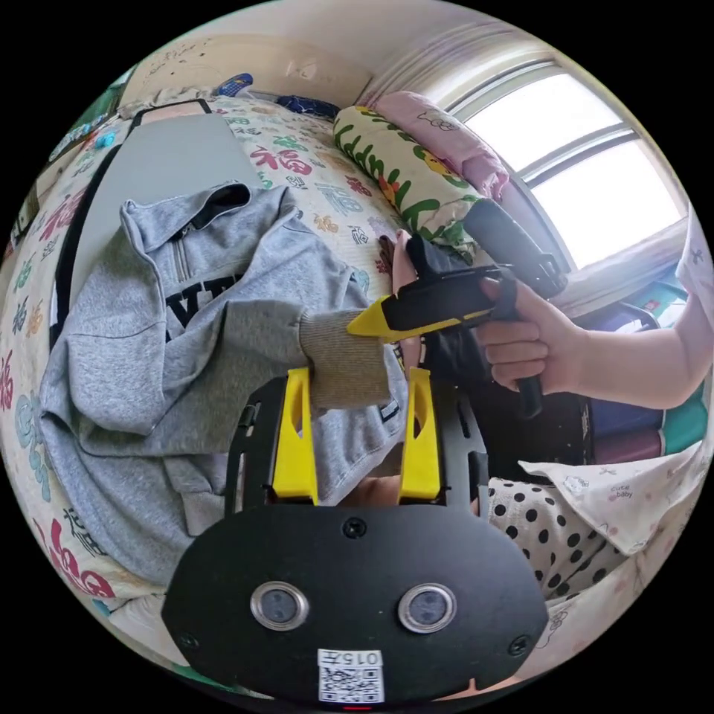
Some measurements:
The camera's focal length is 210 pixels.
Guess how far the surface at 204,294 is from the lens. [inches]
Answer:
Estimated at 11.6 inches.
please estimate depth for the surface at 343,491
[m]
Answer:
Around 0.343 metres.
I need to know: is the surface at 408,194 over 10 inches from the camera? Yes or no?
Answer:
yes
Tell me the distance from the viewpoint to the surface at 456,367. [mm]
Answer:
Approximately 594 millimetres.
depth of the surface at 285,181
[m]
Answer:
It's 0.516 metres away.
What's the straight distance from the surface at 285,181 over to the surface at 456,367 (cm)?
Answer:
I get 83.3 centimetres.
